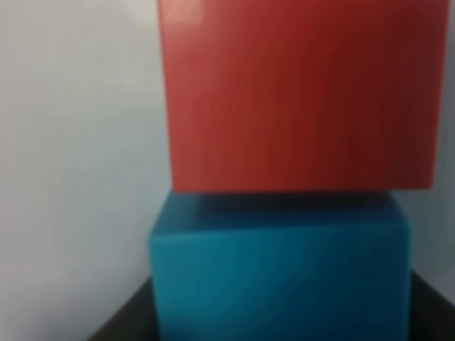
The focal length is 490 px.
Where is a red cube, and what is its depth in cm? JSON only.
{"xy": [303, 59], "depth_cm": 7.7}
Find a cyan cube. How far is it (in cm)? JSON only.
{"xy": [250, 268], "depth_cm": 8.6}
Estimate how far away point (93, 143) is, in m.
0.12
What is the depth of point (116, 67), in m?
0.12
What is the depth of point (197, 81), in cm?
7.7
